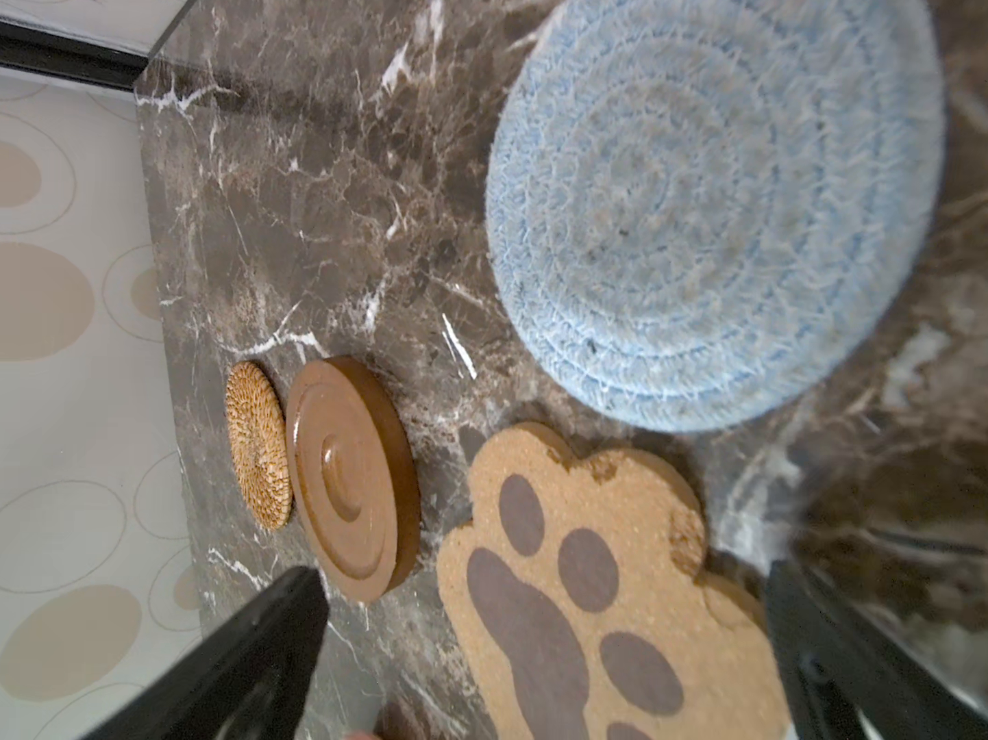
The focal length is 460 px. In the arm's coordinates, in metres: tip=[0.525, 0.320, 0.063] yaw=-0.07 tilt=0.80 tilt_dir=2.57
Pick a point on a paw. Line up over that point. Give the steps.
Paw: at (586, 593)
Where the gripper would land: (628, 520)
Gap right in the image ≈ -0.014 m
Gap up in the image ≈ -0.025 m
Image right, in the arm's axes = (cos(yaw), sin(yaw)) = (cos(-0.07), sin(-0.07)) = (0.998, -0.070)
Image up, in the arm's axes = (-sin(yaw), cos(yaw)) = (0.070, 0.998)
Move = gap right × image right + gap up × image up = -0.014 × (0.998, -0.070) + (-0.025) × (0.070, 0.998) = (-0.016, -0.024) m
Target = tip + move = (0.525, 0.320) + (-0.016, -0.024) = (0.509, 0.296) m
Length of the move = √((-0.016)² + (-0.024)²) = 0.029 m
Lined up before the move (within 0.02 m)? 0.029 ≥ 0.02, so no
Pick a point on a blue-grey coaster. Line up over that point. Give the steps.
Blue-grey coaster: at (714, 182)
Where the gripper would land: (628, 520)
Gap right in the image ≈ 0.019 m
Gap up in the image ≈ 0.078 m
Image right, in the arm's axes = (cos(yaw), sin(yaw)) = (cos(-0.07), sin(-0.07)) = (0.998, -0.070)
Image up, in the arm's axes = (-sin(yaw), cos(yaw)) = (0.070, 0.998)
Move = gap right × image right + gap up × image up = 0.019 × (0.998, -0.070) + 0.078 × (0.070, 0.998) = (0.024, 0.077) m
Target = tip + move = (0.525, 0.320) + (0.024, 0.077) = (0.549, 0.397) m
Length of the move = √(0.024² + 0.077²) = 0.081 m
Lined up before the move (within 0.02 m)? 0.081 ≥ 0.02, so no
